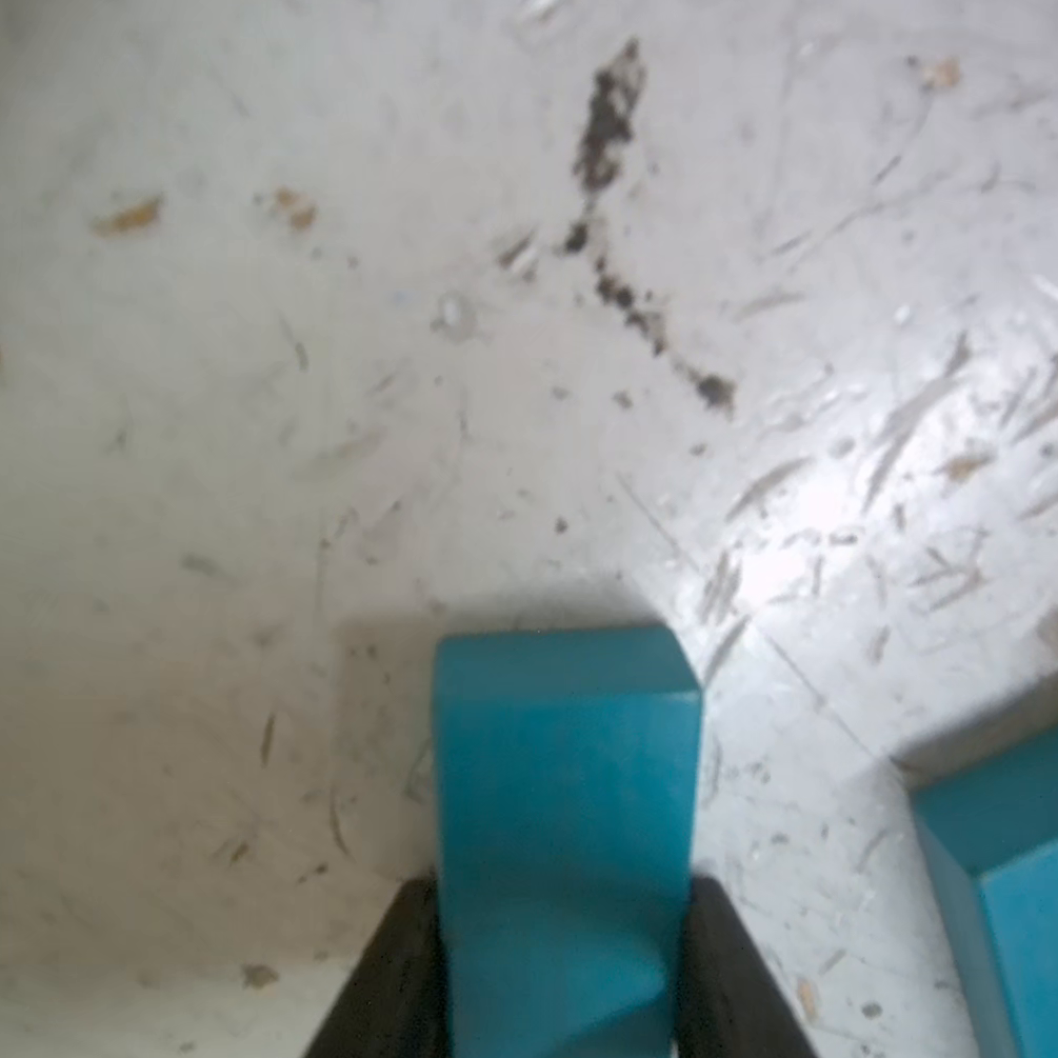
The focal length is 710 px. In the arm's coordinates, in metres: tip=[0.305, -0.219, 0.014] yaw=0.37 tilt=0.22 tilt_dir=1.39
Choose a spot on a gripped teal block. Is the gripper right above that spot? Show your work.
Gripped teal block: at (566, 817)
Spot straight below the gripper: (562, 913)
Error right in the picture ≈ 0.000 m
Error up in the picture ≈ 0.024 m
Picture right, in the arm's axes = (cos(yaw), sin(yaw)) = (cos(0.37), sin(0.37)) = (0.932, 0.362)
Picture up, in the arm's axes = (-sin(yaw), cos(yaw)) = (-0.362, 0.932)
Move = error right × picture right + error up × picture up = 0.000 × (0.932, 0.362) + 0.024 × (-0.362, 0.932) = (-0.009, 0.022) m
New position = tip + move = (0.305, -0.219) + (-0.009, 0.022) = (0.296, -0.197) m
Length of the move = √((-0.009)² + 0.022²) = 0.024 m
Lined up (within 0.02 m)? 0.024 ≥ 0.02, so no
